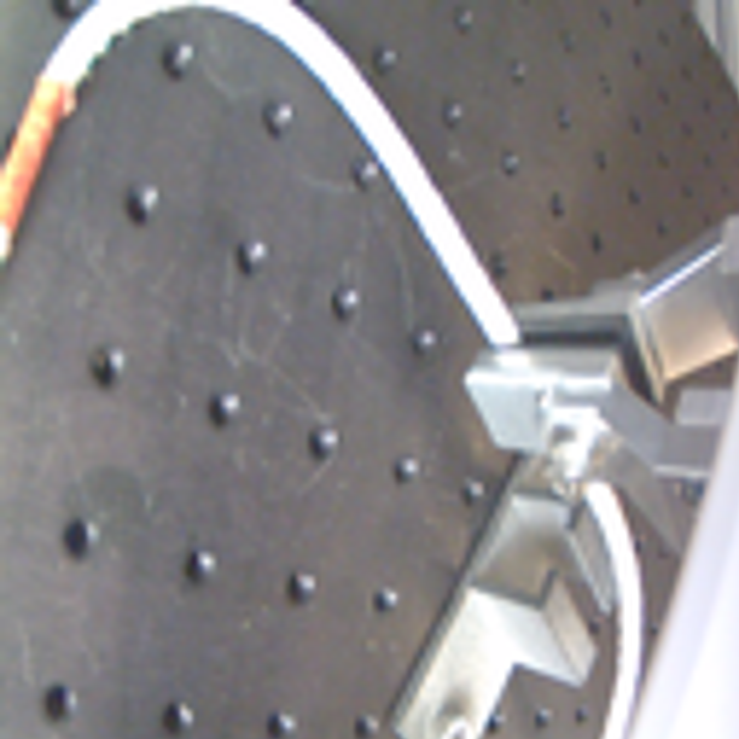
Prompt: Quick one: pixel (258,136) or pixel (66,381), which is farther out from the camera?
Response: Pixel (258,136).

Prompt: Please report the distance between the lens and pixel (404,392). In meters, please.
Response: 0.148 m, roughly.

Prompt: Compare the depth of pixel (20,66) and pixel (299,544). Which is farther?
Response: It would be pixel (299,544).

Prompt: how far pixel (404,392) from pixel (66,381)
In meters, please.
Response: About 0.079 m apart.

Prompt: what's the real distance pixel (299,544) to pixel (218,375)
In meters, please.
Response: Approximately 0.033 m.

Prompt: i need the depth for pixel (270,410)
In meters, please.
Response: That's 0.126 m.

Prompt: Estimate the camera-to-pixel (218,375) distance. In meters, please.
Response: Close to 0.120 m.

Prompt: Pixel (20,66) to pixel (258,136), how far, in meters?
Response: About 0.051 m.

